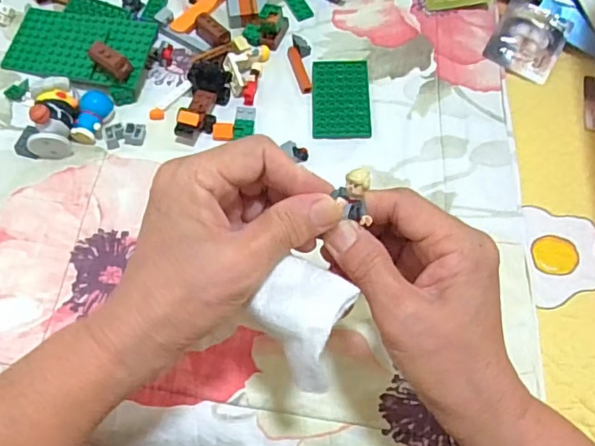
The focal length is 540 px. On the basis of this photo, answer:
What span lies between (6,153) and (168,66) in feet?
0.494

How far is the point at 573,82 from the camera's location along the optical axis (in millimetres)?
471

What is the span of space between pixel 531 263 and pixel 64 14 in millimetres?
442

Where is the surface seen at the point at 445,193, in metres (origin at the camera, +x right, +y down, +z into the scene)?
(0.113, -0.023, 0.412)

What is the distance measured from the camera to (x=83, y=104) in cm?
43.1

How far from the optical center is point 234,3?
494 mm

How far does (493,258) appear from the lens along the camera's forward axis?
25.3cm

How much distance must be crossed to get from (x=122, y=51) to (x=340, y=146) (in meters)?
0.200

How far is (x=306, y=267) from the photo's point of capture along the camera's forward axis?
26.9 cm

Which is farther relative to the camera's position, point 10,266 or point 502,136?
point 502,136

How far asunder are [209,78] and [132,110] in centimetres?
7.0

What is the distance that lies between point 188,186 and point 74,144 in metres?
0.231

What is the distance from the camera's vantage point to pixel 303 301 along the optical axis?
0.248 m

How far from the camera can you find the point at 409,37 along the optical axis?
485 mm

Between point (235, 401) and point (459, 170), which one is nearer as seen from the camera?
point (235, 401)

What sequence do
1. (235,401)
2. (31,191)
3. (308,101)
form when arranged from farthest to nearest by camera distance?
(308,101), (31,191), (235,401)

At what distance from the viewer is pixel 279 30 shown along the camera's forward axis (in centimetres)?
48.4

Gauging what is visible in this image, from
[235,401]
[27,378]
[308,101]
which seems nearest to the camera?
[27,378]

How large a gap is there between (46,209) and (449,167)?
1.018ft

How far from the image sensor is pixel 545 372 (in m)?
0.362

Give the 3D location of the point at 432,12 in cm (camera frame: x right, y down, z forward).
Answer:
(12.4, -19.5, 49.7)

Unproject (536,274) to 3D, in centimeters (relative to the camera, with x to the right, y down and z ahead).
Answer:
(17.5, 3.7, 39.2)
